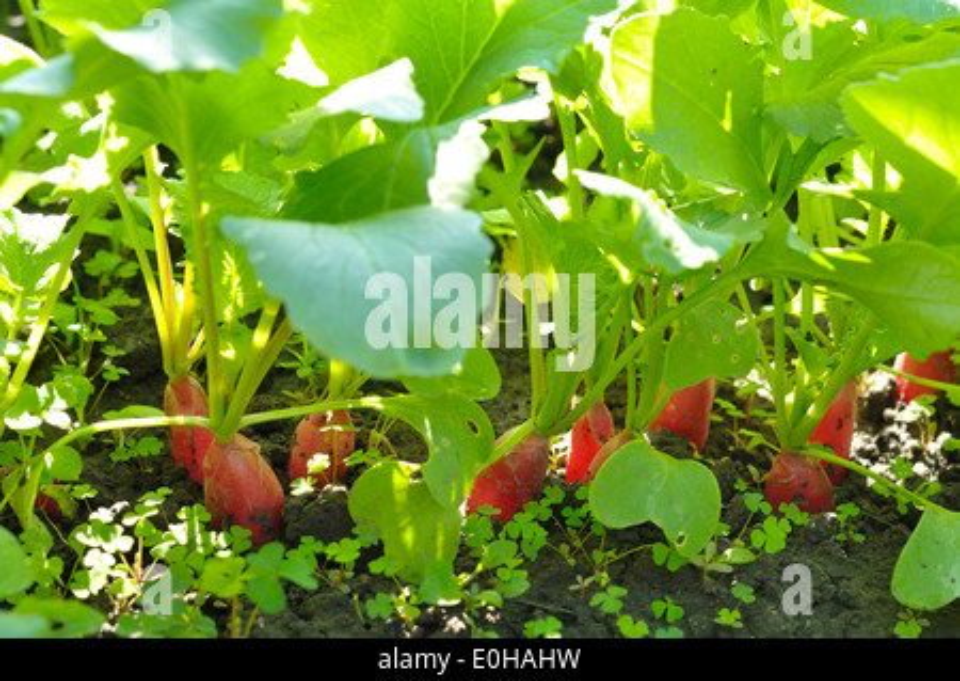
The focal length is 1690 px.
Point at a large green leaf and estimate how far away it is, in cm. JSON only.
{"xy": [374, 282], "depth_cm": 52.7}
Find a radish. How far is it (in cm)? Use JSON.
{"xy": [242, 489], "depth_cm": 67.0}
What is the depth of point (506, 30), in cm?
64.1
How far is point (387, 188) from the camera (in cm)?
58.9
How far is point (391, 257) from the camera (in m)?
0.533
